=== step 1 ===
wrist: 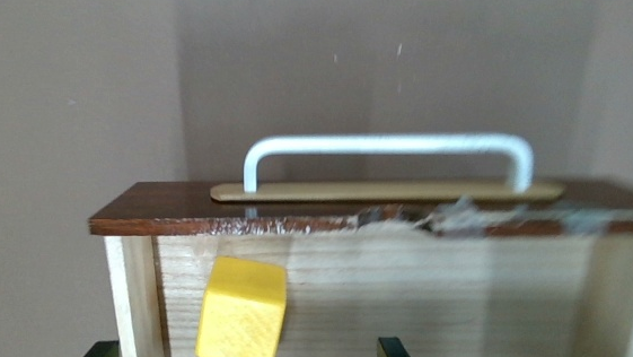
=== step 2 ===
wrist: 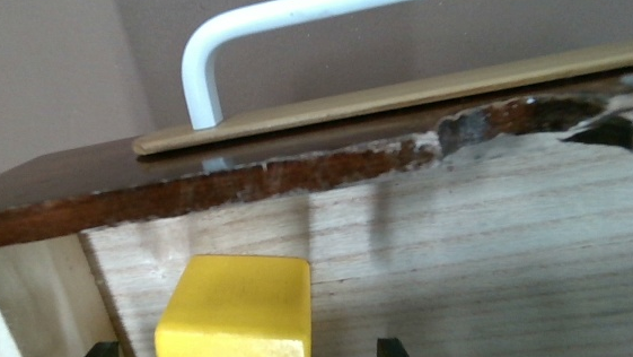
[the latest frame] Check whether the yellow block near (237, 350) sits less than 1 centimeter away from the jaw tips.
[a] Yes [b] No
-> b
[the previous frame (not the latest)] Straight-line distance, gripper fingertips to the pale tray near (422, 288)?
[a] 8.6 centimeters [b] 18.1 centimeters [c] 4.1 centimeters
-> b
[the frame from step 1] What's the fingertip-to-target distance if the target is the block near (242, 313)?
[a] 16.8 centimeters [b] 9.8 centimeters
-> b
